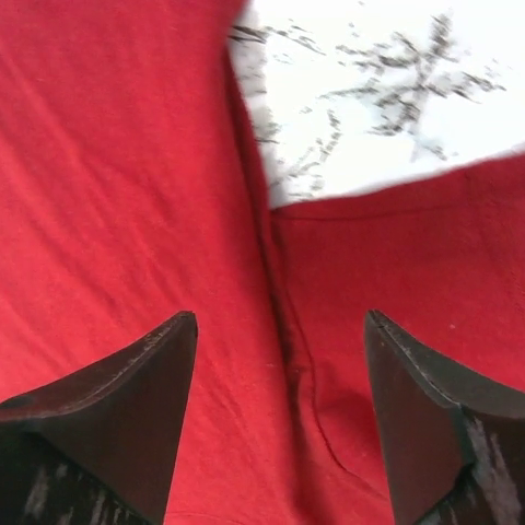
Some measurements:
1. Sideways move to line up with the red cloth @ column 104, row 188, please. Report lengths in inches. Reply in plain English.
3 inches to the left.
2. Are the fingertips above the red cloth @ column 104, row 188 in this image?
No.
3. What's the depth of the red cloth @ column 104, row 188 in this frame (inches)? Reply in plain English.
Around 8 inches.
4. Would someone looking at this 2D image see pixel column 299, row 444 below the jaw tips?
Yes.
